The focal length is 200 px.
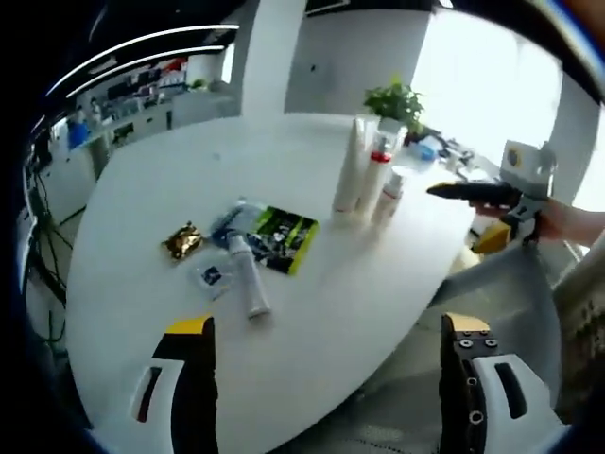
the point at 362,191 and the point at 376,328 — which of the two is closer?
the point at 376,328

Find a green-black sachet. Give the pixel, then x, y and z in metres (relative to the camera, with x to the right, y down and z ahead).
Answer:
(284, 236), at (-0.056, 0.006, 0.296)

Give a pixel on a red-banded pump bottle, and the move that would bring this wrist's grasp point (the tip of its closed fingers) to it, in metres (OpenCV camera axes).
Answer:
(376, 179), offset (0.092, -0.137, 0.184)

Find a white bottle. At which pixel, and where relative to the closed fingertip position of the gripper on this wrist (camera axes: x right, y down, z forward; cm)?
(248, 274), offset (-7.8, -0.4, 8.3)

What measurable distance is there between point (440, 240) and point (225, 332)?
408 mm

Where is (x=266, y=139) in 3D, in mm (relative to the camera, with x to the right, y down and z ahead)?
(-191, -323, 624)

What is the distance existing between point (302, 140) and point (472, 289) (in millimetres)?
669

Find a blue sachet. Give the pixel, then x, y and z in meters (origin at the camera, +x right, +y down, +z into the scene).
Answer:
(213, 276), at (-0.137, 0.055, 0.224)

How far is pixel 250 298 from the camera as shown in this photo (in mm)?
190

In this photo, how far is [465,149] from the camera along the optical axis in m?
1.143

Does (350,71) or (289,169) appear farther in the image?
(350,71)

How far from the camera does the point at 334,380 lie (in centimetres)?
16.3

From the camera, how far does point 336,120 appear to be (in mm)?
1110

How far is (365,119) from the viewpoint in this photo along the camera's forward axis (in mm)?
227

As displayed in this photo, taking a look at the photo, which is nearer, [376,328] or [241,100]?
[376,328]

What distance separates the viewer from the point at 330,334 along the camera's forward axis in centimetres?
20.2

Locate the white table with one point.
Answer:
[142, 199]

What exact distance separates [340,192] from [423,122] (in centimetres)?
100.6

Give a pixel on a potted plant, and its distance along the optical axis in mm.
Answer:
[395,99], 803 mm

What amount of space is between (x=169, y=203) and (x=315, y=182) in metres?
0.318

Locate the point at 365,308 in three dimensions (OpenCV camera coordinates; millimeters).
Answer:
(55, 94, 233)

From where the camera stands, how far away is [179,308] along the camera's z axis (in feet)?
0.593

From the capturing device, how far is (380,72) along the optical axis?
6.053 feet
